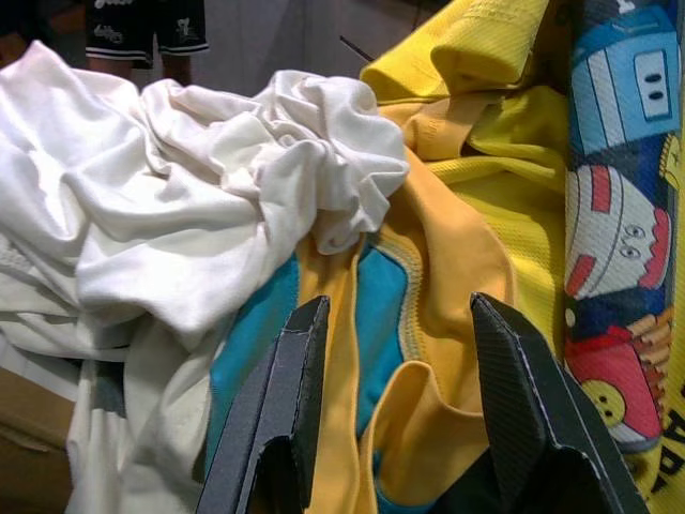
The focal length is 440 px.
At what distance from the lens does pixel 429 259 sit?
15.7 cm

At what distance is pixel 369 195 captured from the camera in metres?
0.15

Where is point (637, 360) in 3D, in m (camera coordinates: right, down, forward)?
(0.086, 0.031, 0.128)

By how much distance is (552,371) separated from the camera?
7.8cm

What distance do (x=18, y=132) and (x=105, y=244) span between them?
0.08 m

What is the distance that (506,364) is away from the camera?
0.08 metres

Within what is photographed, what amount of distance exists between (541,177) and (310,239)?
8.8 cm

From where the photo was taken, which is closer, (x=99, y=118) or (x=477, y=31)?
(x=477, y=31)

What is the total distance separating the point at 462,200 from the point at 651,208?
0.199 ft

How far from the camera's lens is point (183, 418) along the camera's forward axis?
4.99 inches

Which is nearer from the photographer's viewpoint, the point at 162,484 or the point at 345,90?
the point at 162,484

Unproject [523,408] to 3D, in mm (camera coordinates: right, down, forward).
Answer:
(30, 26, 74)

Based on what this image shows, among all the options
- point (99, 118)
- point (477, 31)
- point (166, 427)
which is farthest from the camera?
point (99, 118)

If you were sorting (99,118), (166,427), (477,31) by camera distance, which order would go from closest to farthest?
1. (166,427)
2. (477,31)
3. (99,118)

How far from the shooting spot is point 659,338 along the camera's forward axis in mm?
128

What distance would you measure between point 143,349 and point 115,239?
43 mm

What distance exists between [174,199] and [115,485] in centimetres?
10.3

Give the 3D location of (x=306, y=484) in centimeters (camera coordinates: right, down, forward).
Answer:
(-0.7, 3.9, 7.4)

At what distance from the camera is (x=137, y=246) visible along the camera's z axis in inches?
5.52

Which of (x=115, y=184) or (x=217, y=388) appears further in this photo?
(x=115, y=184)

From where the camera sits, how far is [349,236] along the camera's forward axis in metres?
0.15

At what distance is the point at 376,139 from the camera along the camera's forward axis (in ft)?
0.52

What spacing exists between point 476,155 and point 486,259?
0.162ft
